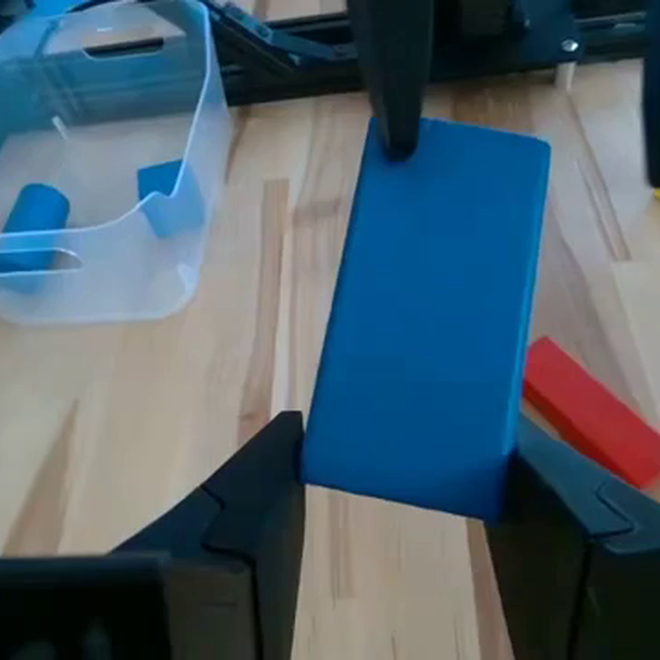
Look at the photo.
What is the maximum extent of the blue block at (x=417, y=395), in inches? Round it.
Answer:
2 in.
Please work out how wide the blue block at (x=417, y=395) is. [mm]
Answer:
29 mm.
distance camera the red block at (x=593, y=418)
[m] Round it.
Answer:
0.25 m.
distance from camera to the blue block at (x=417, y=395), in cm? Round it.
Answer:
9 cm.
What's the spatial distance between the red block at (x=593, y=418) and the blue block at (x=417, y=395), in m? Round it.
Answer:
0.19 m.
